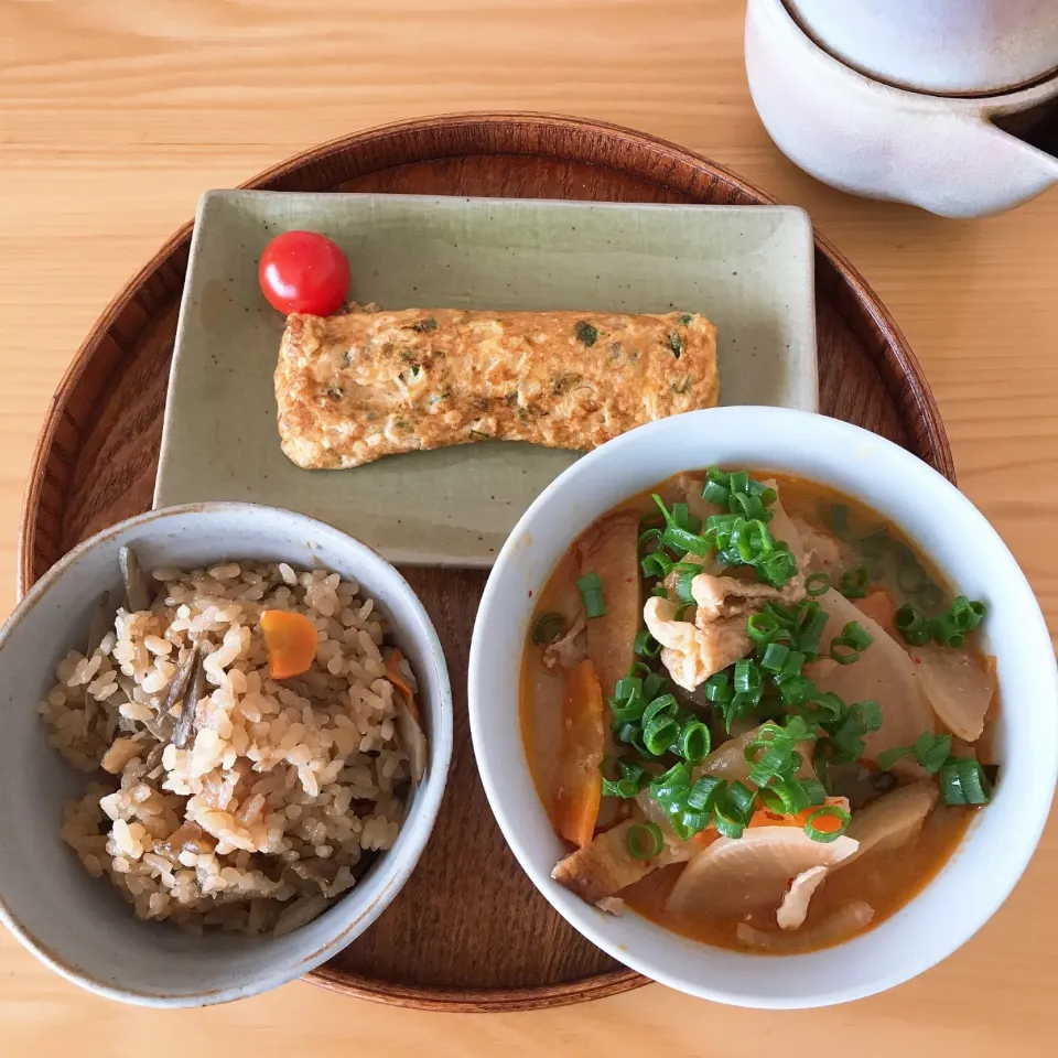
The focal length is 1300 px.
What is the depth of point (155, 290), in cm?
41.4
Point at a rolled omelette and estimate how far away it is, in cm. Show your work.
Location: (484, 378)
Edge pixels: (276, 395), (715, 362)
Apparent span = √((715 − 276)² + (395 − 362)²) = 440 px
Actual span ≈ 13.8 cm
Distance = focal length × actual span ÷ apparent span = 1300 × 13.8 ÷ 440 = 40.8 cm
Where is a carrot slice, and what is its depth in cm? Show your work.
Location: (579, 756)
Edge pixels: (576, 844), (585, 661)
Apparent span = √((585 − 576)² + (844 − 661)²) = 183 px
Actual span ≈ 4.6 cm
Distance = focal length × actual span ÷ apparent span = 1300 × 4.6 ÷ 183 = 32.7 cm
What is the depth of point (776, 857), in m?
0.32
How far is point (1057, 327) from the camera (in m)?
0.41
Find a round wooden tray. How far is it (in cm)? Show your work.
Location: (118, 464)
Edge pixels: (389, 1000), (488, 114)
Apparent span = √((488 − 389)² + (1000 − 114)²) = 892 px
Actual span ≈ 27.3 cm
Distance = focal length × actual span ÷ apparent span = 1300 × 27.3 ÷ 892 = 39.8 cm
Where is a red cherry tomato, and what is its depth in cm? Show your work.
Location: (304, 273)
Edge pixels: (261, 255), (348, 292)
Apparent span = √((348 − 261)² + (292 − 255)²) = 95 px
Actual span ≈ 2.9 cm
Distance = focal length × actual span ÷ apparent span = 1300 × 2.9 ÷ 95 = 39.7 cm
